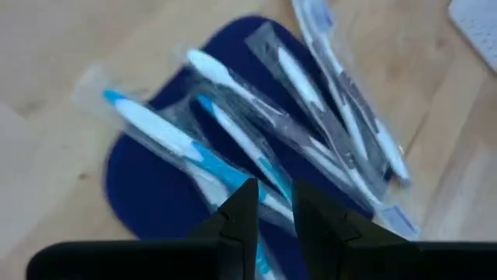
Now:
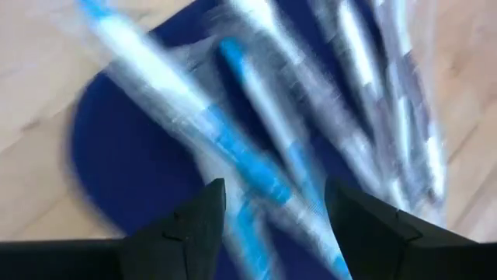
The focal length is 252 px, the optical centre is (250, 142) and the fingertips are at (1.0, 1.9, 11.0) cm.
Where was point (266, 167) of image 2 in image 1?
[242, 175]
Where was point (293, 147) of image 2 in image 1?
[261, 158]
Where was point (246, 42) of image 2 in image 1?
[213, 93]
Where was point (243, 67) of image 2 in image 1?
[214, 109]
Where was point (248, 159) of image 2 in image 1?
[228, 171]
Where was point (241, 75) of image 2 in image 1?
[214, 115]
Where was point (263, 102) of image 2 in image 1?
[232, 130]
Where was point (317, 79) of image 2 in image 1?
[269, 107]
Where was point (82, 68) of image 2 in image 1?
[104, 131]
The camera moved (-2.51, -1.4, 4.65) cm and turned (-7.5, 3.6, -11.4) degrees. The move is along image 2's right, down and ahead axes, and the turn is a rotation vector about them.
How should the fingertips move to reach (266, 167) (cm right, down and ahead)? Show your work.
In image 1: (242, 175)
Lens distortion: small
Corrected for the turn = (242, 175) rotated by (7.5, -3.6, 11.4) degrees = (223, 138)
Disparity in x = 223 - 266 = -43 px
Pixels from centre = 223 - 250 = -27 px
Depth = (focal length · move right - pixels from centre · move ahead) / disparity = (252 · (-2.51) - (-27) · 4.65) / (-43) = (-632.52 - (-125.55)) / (-43) = -506.97 / (-43) = 11.8 cm
Right of the camera = (x - centre x) · depth / focal length = (266 - 250) · 11.8 / 252 = 0.7 cm
Down from the camera = (y - centre y) · depth / focal length = (167 - 142) · 11.8 / 252 = 1.2 cm
From the fingertips = (right, down, depth) - fingertips = (0.7, 1.2, 11.8) - (1.0, 1.9, 11.0) = (-0.3, -0.7, 0.8) cm
Is that point where the fingertips would close? maybe
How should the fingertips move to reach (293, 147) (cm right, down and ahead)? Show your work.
In image 1: (261, 158)
Lens distortion: small
Corrected for the turn = (261, 158) rotated by (7.5, -3.6, 11.4) degrees = (245, 125)
Disparity in x = 245 - 293 = -48 px
Pixels from centre = 245 - 250 = -5 px
Depth = (focal length · move right - pixels from centre · move ahead) / disparity = (252 · (-2.51) - (-5) · 4.65) / (-48) = (-632.52 - (-23.25)) / (-48) = -609.27 / (-48) = 12.7 cm
Right of the camera = (x - centre x) · depth / focal length = (293 - 250) · 12.7 / 252 = 2.2 cm
Down from the camera = (y - centre y) · depth / focal length = (147 - 142) · 12.7 / 252 = 0.3 cm
From the fingertips = (right, down, depth) - fingertips = (2.2, 0.3, 12.7) - (1.0, 1.9, 11.0) = (1.2, -1.6, 1.7) cm
Is that point where the fingertips would close? no
